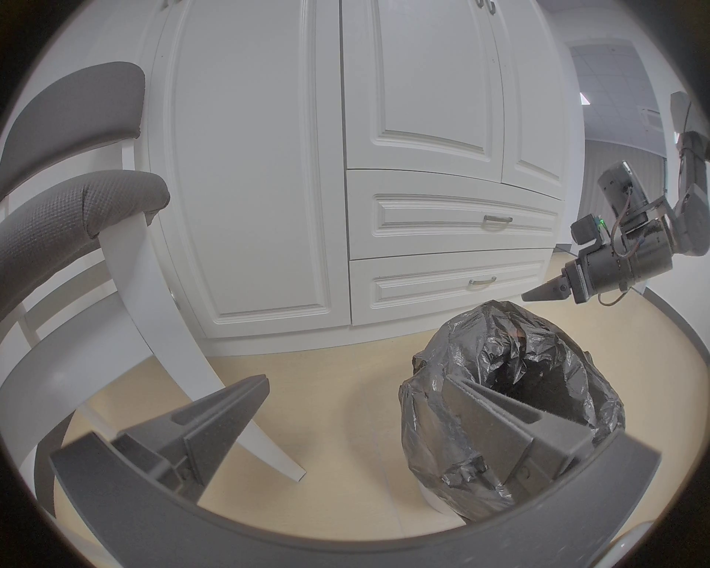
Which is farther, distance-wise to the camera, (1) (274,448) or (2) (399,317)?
(2) (399,317)

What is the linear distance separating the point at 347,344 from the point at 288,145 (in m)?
0.496

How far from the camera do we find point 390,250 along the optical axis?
0.413 m

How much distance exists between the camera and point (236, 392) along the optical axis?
0.065 meters

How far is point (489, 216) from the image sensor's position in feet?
1.312

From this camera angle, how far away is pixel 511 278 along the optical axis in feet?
1.755

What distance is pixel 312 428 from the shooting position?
1.082 feet

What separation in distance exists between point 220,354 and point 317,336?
0.302 m

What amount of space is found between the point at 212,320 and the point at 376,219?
45.9 centimetres

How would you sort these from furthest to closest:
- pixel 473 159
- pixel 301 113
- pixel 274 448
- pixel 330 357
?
pixel 330 357, pixel 473 159, pixel 301 113, pixel 274 448

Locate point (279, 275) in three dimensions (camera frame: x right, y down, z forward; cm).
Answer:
(-16.2, -2.0, 39.3)

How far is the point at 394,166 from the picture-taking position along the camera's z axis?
33.0 cm

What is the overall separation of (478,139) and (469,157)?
2.10 inches

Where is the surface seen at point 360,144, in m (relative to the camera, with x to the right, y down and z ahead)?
(0.010, -0.256, 0.301)

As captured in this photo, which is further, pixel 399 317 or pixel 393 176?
pixel 399 317

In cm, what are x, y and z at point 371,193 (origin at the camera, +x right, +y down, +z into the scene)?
(3.3, -17.5, 34.8)

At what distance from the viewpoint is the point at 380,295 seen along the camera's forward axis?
46.6cm

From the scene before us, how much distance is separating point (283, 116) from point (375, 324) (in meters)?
0.510

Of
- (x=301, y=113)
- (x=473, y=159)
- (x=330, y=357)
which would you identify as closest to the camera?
(x=301, y=113)

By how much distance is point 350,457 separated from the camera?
27.9cm

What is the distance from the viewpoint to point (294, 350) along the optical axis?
1.669ft

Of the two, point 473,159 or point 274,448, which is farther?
point 473,159

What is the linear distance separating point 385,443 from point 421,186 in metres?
0.517
